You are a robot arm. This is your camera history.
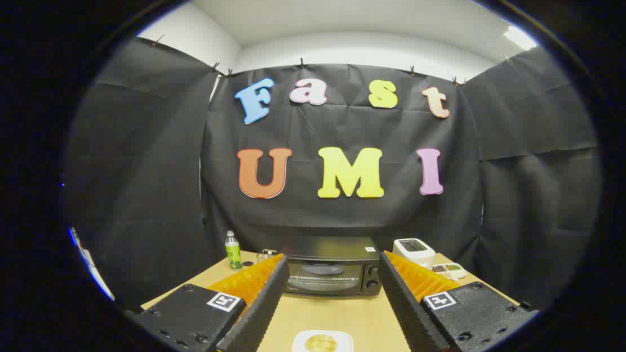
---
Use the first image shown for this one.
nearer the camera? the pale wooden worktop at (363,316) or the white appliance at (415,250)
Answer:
the pale wooden worktop
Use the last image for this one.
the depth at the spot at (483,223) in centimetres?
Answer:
75.1 cm
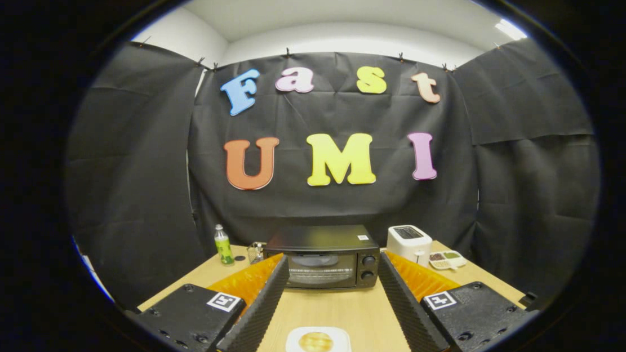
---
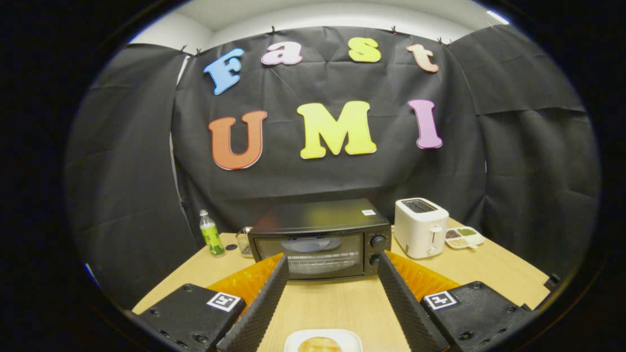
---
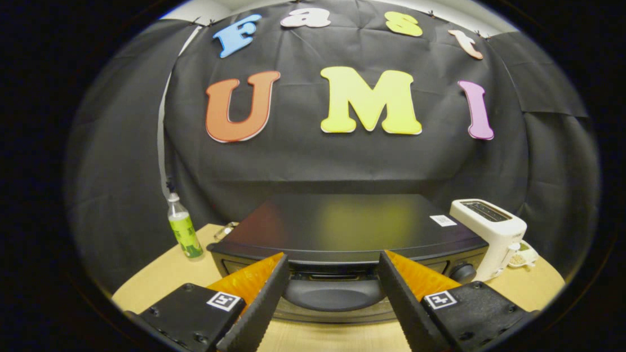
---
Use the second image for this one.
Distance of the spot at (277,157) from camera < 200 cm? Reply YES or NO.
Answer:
YES
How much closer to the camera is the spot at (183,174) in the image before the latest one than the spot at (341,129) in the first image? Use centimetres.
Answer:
21.2 cm
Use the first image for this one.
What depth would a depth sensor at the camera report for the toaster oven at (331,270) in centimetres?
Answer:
46.2 cm
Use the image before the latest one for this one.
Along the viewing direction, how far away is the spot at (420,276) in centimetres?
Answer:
8.6 cm
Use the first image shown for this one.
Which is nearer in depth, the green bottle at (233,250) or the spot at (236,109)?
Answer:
the green bottle at (233,250)
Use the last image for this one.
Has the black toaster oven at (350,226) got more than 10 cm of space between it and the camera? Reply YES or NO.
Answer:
YES
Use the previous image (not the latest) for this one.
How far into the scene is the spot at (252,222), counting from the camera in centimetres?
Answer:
83.3 cm
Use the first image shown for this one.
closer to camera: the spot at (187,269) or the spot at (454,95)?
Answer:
the spot at (187,269)
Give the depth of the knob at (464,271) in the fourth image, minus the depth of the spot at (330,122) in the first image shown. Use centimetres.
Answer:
-94.1 cm
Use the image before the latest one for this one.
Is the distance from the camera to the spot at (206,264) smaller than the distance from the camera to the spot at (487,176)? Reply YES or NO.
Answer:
YES
